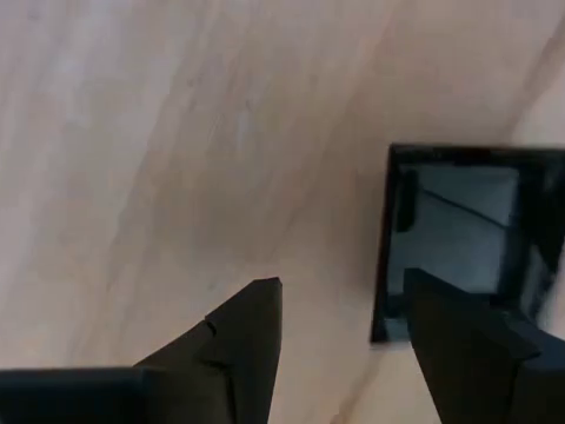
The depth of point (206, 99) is 103 mm.
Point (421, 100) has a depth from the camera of 109 mm.
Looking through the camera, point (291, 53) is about 102 mm away.
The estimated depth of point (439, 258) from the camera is 126 mm.
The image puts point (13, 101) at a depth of 98 mm.
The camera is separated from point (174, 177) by 108 mm.
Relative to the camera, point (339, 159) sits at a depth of 112 mm.
